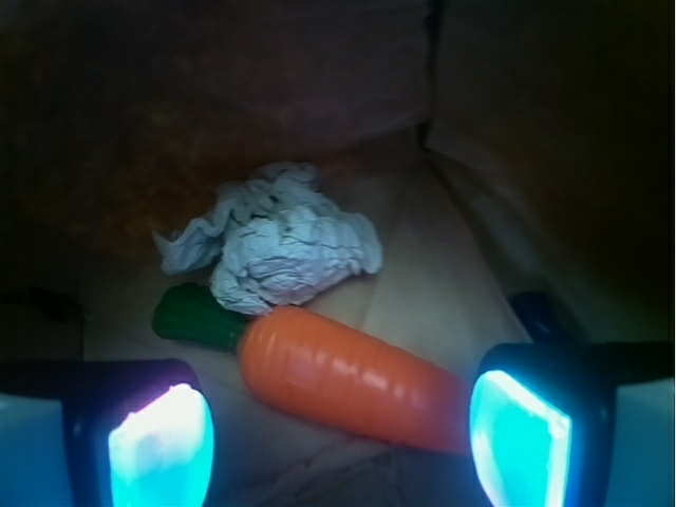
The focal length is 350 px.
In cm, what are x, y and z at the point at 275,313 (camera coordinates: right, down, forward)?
(-1.4, 1.7, 10.8)

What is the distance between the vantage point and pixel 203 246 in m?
0.114

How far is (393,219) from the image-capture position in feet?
0.433

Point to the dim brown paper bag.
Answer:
(496,127)

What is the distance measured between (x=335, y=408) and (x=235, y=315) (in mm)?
43

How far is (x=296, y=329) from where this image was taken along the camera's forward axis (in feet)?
0.342

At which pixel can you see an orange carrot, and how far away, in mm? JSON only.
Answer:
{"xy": [349, 374], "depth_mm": 98}

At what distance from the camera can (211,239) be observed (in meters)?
0.115

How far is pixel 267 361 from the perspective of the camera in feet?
0.331

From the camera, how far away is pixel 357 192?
0.134 metres

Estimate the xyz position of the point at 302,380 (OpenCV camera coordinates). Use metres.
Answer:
(-0.005, 0.035, 0.099)

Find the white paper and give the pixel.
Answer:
(277,248)

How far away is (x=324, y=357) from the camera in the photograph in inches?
3.94

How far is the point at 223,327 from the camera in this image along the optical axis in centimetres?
11.2
